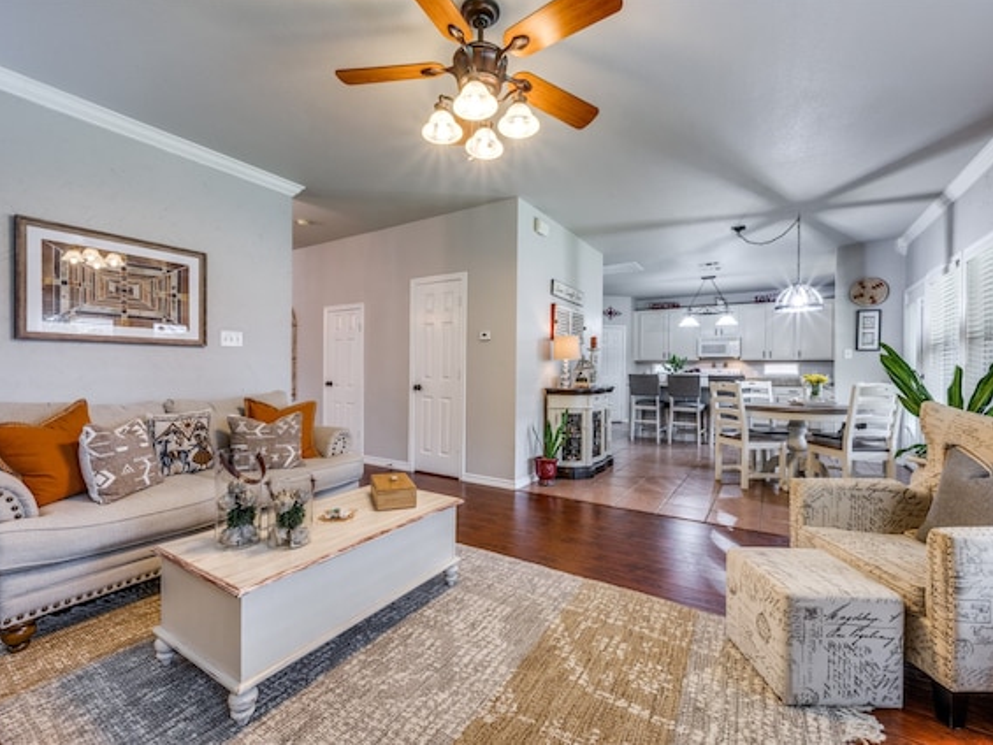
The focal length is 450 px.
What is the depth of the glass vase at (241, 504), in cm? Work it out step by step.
Opposite edges: (255, 453), (251, 545)
Real size ≈ 32.8 cm
Apparent size = √((255 - 251)² + (545 - 453)²) = 92 px
Distance = focal length × real size / apparent size = 450 × 32.8 / 92 = 160.4 cm
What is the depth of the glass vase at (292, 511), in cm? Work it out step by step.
Opposite edges: (288, 476), (292, 548)
Real size ≈ 26.0 cm
Apparent size = √((292 - 288)² + (548 - 476)²) = 72 px
Distance = focal length × real size / apparent size = 450 × 26.0 / 72 = 162.5 cm
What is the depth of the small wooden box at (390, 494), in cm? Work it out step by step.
Opposite edges: (370, 491), (417, 491)
Real size ≈ 21.2 cm
Apparent size = 417 - 370 = 47 px
Distance = focal length × real size / apparent size = 450 × 21.2 / 47 = 203.0 cm
